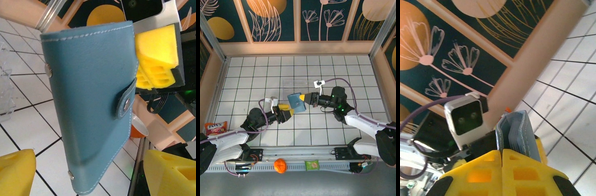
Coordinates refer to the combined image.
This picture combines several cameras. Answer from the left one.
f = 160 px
Query: Figure out the distance from the fingertips to the card holder at pixel (87, 102). No need to be exact.
Result: Close to 34 millimetres.
